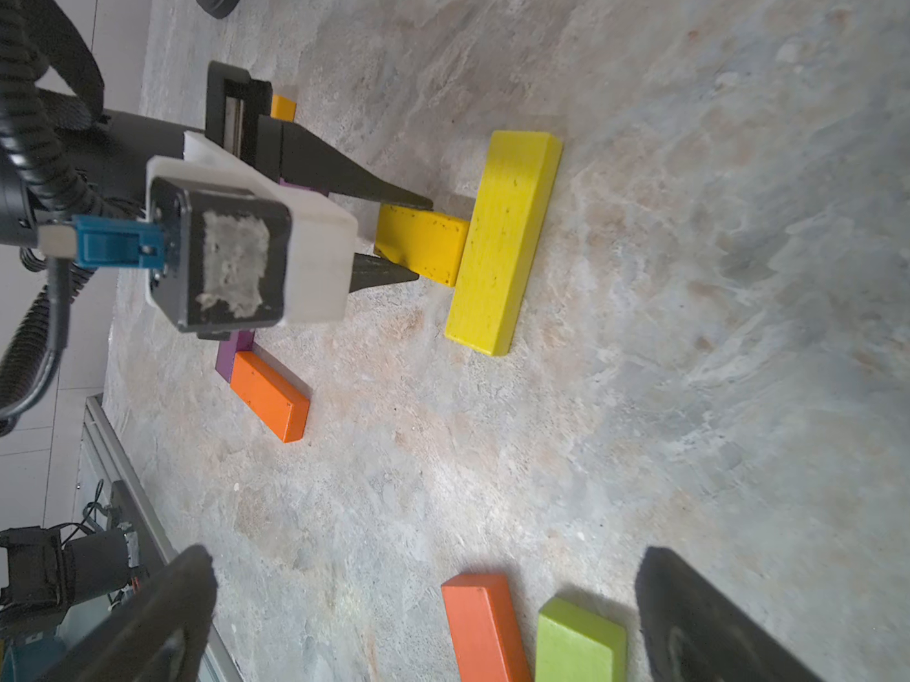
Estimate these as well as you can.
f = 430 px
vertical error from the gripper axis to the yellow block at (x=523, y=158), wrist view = 6.1 centimeters up
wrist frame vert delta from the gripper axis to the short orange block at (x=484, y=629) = 11.3 centimeters down
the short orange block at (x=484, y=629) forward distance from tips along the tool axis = 5.2 centimeters
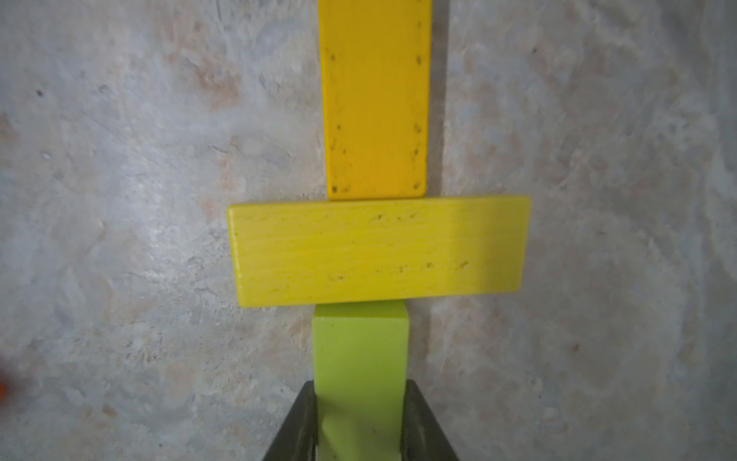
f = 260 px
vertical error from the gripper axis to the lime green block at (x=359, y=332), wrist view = 2.9 centimeters up
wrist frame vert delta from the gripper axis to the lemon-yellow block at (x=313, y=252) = 5.0 centimeters up
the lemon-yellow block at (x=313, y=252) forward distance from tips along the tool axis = 0.7 centimeters
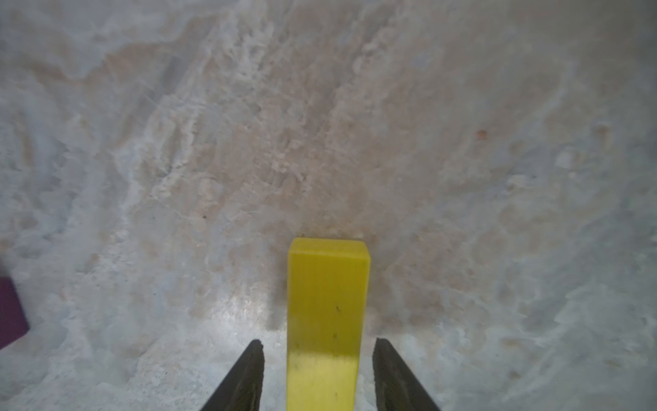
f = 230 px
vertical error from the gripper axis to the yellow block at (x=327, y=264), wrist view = 3.9 centimeters up
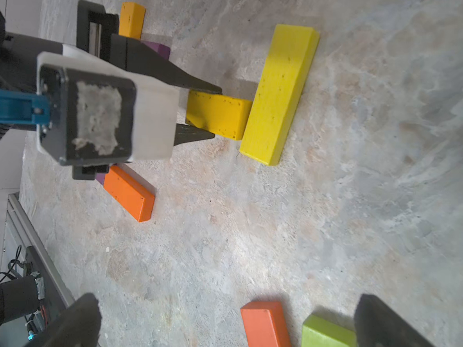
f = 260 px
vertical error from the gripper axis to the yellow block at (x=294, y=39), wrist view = 7.3 centimeters up
